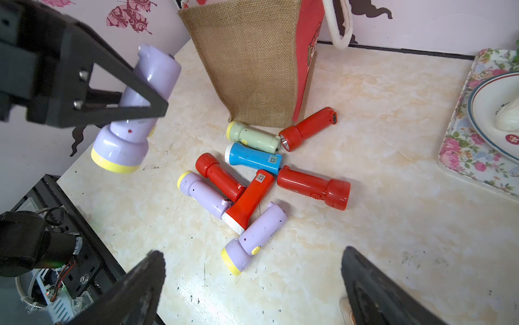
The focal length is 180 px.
Prompt: how far sideways is the lilac flashlight at <122, 142> from the tool tip
No need to be exact.
Response: left by 0.13 m

Prompt: How far vertically does the tan burlap tote bag at <252, 70> sit from the gripper's forward line, in the gripper's own frame? No need to be exact.
Response: up by 0.07 m

Prompt: The tan burlap tote bag at <252, 70> — how far ahead of the fingertips along the approach axis? No need to be exact.
Response: 0.30 m

Prompt: How far is it, along the gripper's heading, from the fingertips to the lilac flashlight at <122, 142>? No need to be exact.
Response: 0.10 m

